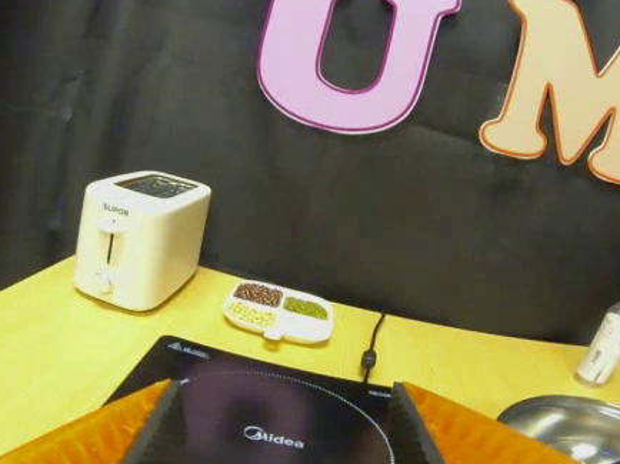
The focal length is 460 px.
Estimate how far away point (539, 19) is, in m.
0.607
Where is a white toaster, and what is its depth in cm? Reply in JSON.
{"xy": [142, 207], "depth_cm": 51.0}
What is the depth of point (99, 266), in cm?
51.8
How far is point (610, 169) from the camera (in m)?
0.615
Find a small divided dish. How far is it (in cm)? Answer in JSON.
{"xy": [275, 311], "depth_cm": 62.2}
